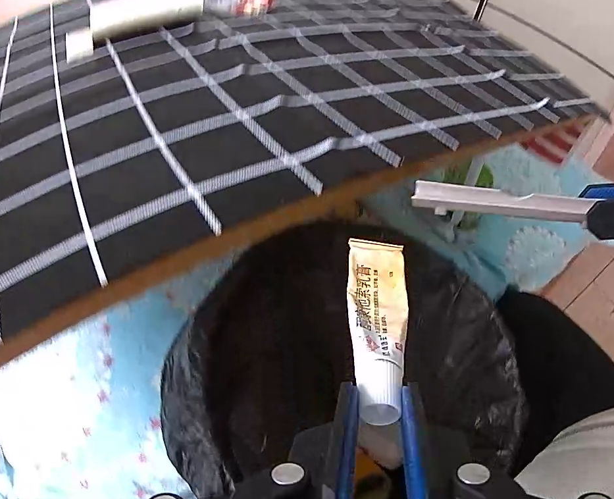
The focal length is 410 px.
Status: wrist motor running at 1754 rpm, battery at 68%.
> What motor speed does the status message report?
1754 rpm
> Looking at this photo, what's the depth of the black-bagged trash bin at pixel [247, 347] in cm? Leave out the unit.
27
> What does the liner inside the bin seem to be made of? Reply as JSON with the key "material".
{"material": "plastic"}
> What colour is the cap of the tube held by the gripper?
The cap of the tube is white.
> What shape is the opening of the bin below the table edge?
Round
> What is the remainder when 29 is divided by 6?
5
